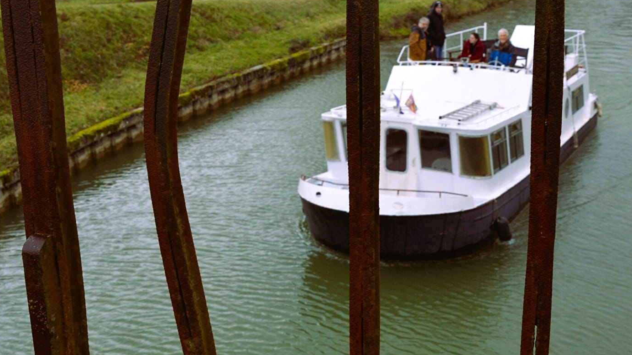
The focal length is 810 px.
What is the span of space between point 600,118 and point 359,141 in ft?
61.5

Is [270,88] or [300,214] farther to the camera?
[270,88]

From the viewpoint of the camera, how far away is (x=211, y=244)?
40.8ft

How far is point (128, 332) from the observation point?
10.0 meters

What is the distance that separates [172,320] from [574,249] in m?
5.77

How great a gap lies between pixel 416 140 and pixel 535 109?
10.6 m

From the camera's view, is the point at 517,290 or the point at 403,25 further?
the point at 403,25

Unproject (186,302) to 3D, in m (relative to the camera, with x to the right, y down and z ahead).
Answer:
(-0.26, 0.25, 1.61)

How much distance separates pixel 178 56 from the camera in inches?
58.5

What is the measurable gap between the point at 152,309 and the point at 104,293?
0.92 metres

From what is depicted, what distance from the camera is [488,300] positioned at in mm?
10670

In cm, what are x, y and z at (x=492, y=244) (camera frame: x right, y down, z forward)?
(268, 101, 1223)

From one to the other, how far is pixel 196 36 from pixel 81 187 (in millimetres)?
11422

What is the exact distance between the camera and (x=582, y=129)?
55.6 feet

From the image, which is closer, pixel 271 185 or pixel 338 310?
pixel 338 310

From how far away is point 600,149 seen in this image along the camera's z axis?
16.7 meters

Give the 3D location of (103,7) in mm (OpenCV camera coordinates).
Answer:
(-6609, -5305, 25121)

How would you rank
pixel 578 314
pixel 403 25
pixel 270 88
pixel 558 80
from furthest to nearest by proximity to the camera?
pixel 403 25 → pixel 270 88 → pixel 578 314 → pixel 558 80

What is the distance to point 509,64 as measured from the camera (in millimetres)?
14181

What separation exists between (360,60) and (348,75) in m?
0.04

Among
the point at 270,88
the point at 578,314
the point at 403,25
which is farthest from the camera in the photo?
the point at 403,25

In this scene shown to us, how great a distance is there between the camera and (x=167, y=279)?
162 cm

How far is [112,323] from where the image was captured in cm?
1024
